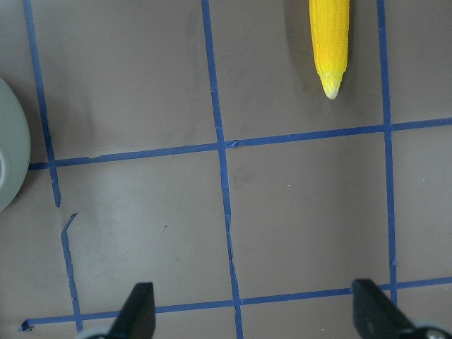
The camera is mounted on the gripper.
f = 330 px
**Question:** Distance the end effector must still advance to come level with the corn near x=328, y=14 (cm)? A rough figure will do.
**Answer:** 27 cm

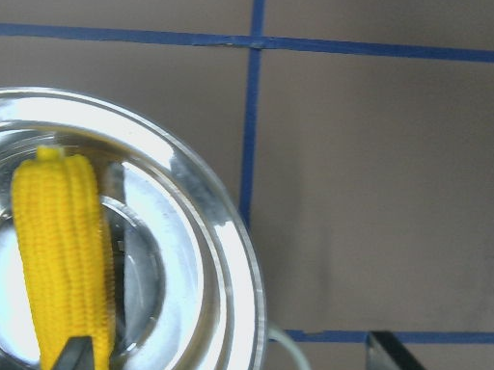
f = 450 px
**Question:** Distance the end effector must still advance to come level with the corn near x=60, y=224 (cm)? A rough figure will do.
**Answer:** 12 cm

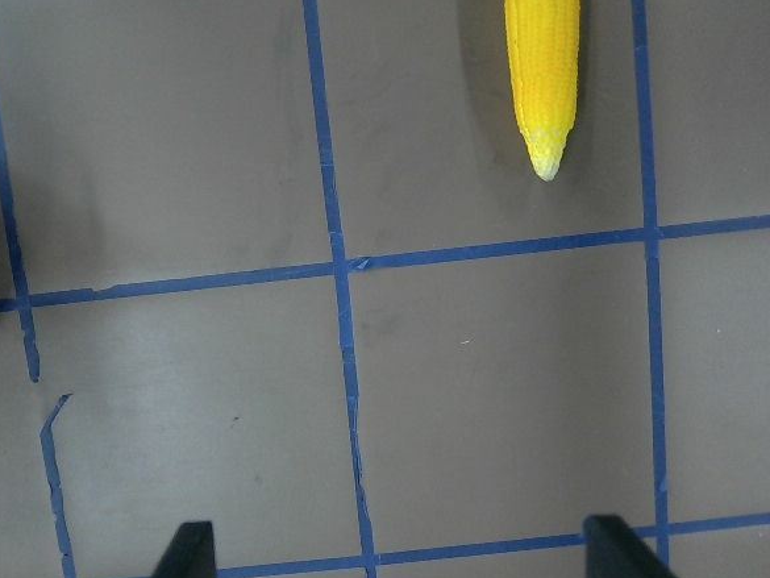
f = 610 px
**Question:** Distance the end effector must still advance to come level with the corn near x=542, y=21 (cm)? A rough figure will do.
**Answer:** 26 cm

